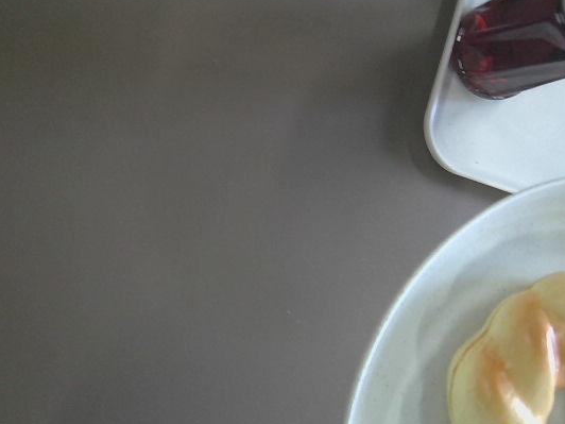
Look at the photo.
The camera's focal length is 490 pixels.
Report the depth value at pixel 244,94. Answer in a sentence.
The picture puts pixel 244,94 at a depth of 306 mm.
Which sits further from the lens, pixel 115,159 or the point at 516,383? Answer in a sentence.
Of the two, the point at 516,383 and pixel 115,159, the farther is pixel 115,159.
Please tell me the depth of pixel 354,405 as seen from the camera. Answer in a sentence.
Seen from the camera, pixel 354,405 lies at a depth of 163 mm.
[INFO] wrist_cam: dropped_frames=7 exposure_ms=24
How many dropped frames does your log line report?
The log reports 7 dropped frames.
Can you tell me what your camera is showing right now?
I see a plain grey-brown surface with a pale round dish holding a golden, bread-like item at the lower right, and a white tray with a dark red, shiny object at the upper right.
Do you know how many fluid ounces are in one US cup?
There are 8 US fluid ounces in one US cup.
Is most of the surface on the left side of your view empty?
Yes, the left side is just bare grey-brown surface.
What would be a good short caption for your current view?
Pale dish and white tray on a grey-brown surface
